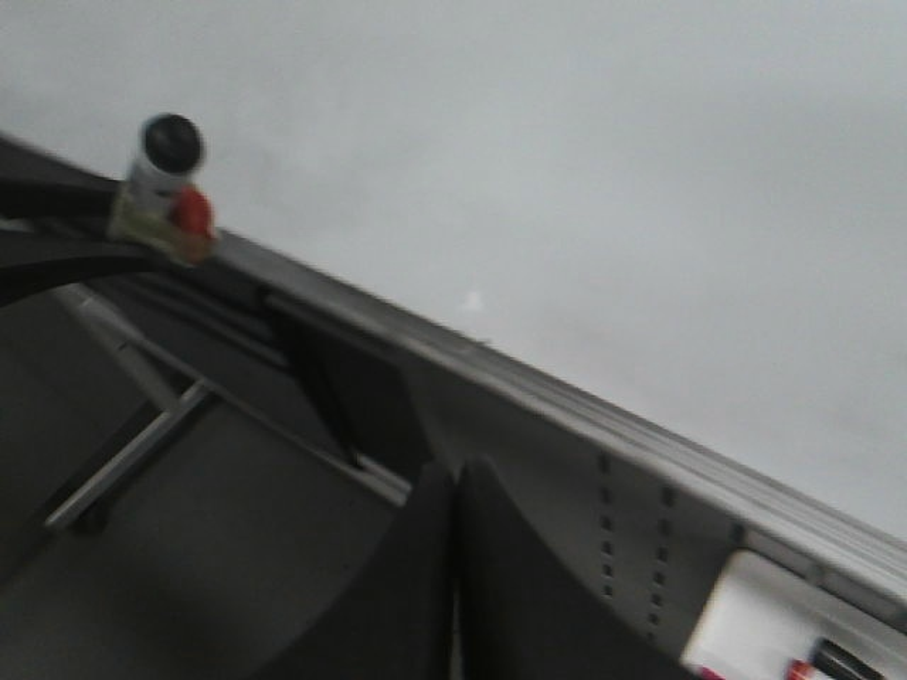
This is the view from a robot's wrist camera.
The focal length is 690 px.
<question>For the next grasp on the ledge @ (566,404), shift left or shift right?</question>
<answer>Right</answer>
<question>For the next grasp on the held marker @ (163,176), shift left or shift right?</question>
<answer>Left</answer>
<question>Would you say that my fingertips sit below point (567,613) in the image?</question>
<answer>No</answer>
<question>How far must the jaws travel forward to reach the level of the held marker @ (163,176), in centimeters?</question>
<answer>~9.9 cm</answer>
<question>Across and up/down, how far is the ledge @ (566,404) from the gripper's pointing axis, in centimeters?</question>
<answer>4.6 cm right, 6.2 cm down</answer>
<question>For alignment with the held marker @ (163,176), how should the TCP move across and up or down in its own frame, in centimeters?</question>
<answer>8.1 cm left, 4.2 cm up</answer>
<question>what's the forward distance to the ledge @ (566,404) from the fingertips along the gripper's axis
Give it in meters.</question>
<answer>~0.161 m</answer>
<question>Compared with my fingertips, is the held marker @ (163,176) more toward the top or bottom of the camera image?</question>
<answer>Top</answer>
